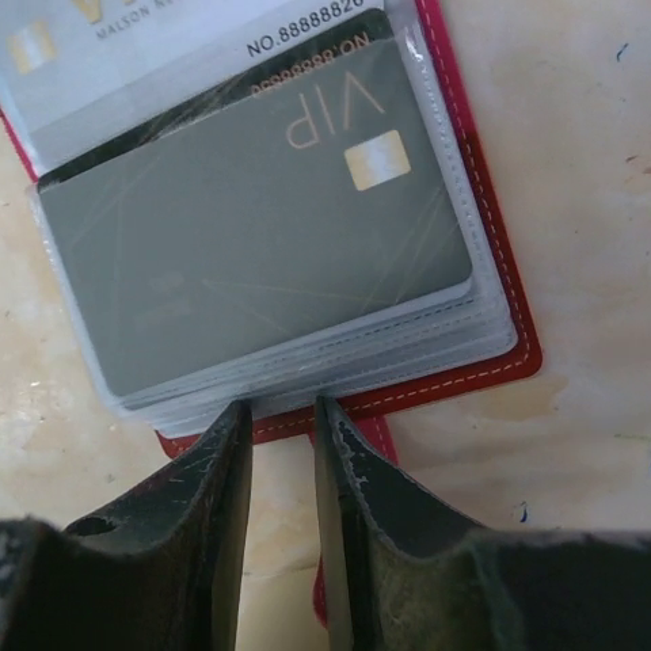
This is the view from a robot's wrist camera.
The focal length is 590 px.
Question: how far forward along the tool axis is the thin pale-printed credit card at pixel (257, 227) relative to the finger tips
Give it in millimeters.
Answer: The thin pale-printed credit card at pixel (257, 227) is 15 millimeters ahead.

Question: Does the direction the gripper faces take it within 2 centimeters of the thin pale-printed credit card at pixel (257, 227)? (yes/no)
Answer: no

